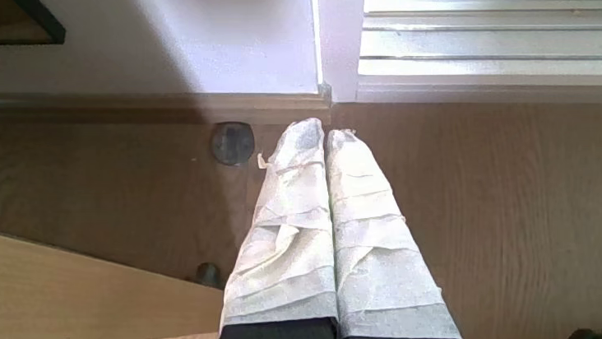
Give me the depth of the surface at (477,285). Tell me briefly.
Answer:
67.7 centimeters.
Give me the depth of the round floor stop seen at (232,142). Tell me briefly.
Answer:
73.0 centimeters.
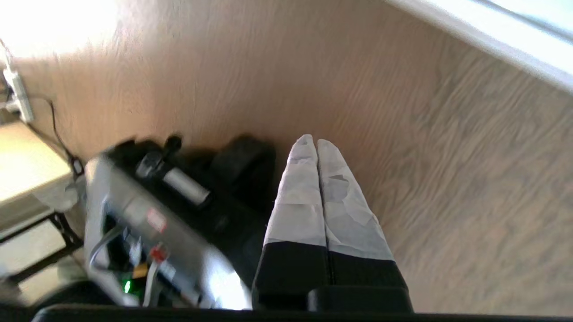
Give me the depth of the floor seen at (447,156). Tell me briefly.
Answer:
39.2 centimeters.
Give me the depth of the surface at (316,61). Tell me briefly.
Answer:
43.3 centimeters.
